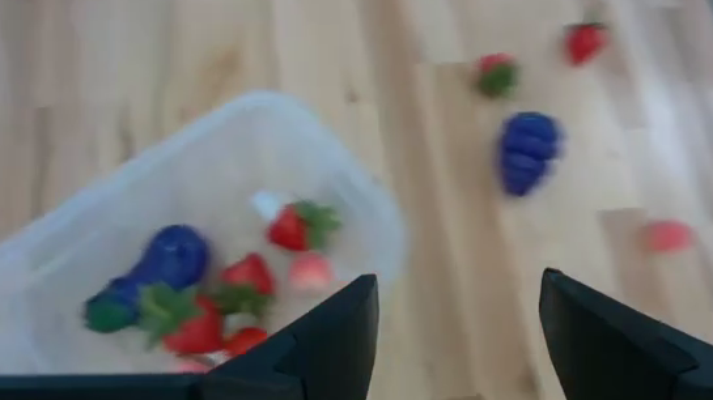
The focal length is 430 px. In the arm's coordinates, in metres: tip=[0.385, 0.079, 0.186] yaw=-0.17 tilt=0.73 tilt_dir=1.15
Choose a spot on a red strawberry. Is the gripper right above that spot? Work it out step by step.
Red strawberry: at (586, 41)
Spot straight below the gripper: (372, 341)
Gap right in the picture ≈ 0.180 m
Gap up in the picture ≈ 0.260 m
Picture right, in the arm's axes = (cos(yaw), sin(yaw)) = (cos(-0.17), sin(-0.17)) = (0.986, -0.169)
Picture up, in the arm's axes = (-sin(yaw), cos(yaw)) = (0.169, 0.986)
Move = gap right × picture right + gap up × picture up = 0.180 × (0.986, -0.169) + 0.260 × (0.169, 0.986) = (0.221, 0.226) m
New position = tip + move = (0.385, 0.079) + (0.221, 0.226) = (0.606, 0.305) m
Length of the move = √(0.221² + 0.226²) = 0.316 m
Lined up (within 0.02 m)? 0.316 ≥ 0.02, so no
